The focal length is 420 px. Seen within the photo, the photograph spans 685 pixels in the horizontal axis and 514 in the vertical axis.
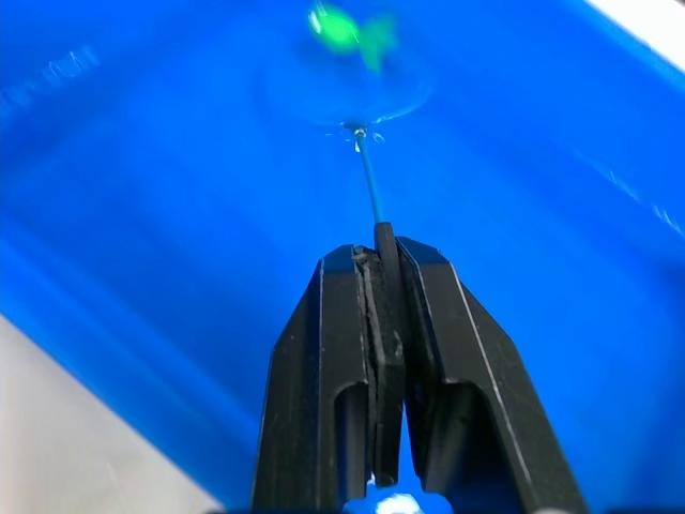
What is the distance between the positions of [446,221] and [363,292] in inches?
4.76

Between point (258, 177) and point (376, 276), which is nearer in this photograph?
point (376, 276)

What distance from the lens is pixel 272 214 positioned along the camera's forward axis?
0.163 meters

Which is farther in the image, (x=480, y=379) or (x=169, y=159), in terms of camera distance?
(x=169, y=159)

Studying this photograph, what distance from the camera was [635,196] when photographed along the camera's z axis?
200 mm

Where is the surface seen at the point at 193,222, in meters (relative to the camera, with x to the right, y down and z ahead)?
(-0.056, -0.012, 0.156)

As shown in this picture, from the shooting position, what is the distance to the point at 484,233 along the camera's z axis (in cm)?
18.7

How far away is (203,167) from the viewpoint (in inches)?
6.50

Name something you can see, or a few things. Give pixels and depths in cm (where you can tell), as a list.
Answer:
- net (371, 192)
- fish (348, 30): 19.1 cm

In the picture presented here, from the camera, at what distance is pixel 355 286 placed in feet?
0.233

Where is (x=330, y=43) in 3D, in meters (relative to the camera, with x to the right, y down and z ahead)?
(-0.006, -0.096, 0.191)

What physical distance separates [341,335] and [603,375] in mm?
159

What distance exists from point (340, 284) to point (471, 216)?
132mm

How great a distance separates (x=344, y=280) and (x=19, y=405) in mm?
126

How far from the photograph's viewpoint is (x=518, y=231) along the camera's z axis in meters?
0.191

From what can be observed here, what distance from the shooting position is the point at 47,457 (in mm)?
130

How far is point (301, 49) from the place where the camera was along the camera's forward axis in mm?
188
